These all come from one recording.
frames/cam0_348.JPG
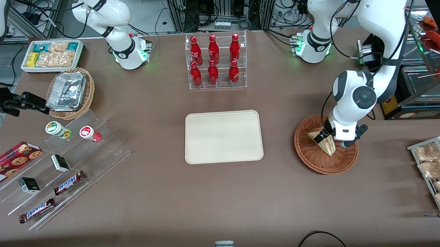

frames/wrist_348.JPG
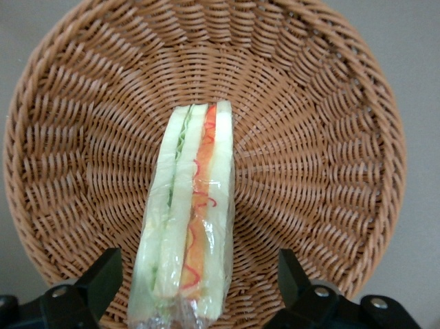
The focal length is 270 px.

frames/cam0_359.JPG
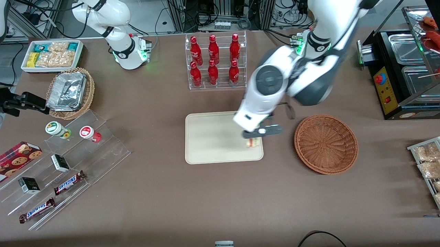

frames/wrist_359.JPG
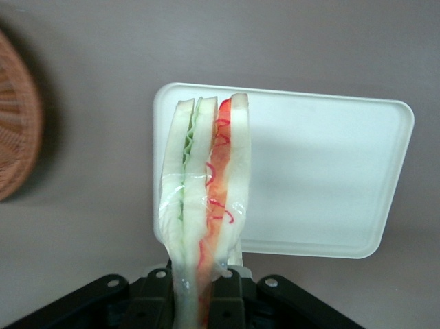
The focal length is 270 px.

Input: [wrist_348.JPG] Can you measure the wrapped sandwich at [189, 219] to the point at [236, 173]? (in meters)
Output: Straight line: 0.091 m.
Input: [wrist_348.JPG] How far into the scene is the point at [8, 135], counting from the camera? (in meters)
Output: The point at [8, 135] sits about 0.194 m away.
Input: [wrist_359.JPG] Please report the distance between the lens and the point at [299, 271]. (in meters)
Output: About 0.471 m.
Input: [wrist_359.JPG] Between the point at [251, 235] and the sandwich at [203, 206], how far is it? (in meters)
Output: Somewhere around 0.333 m.
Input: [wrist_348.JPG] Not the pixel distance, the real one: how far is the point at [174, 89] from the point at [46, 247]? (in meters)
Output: Roughly 0.165 m in a straight line.
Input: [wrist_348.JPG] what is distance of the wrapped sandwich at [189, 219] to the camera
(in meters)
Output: It's roughly 0.148 m from the lens.
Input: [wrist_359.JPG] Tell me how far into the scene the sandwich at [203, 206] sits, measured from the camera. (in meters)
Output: 0.133 m.
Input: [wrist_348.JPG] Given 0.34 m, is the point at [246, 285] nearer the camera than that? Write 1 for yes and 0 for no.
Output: 1
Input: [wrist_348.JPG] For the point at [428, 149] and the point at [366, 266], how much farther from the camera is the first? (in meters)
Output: Around 0.044 m, I think.
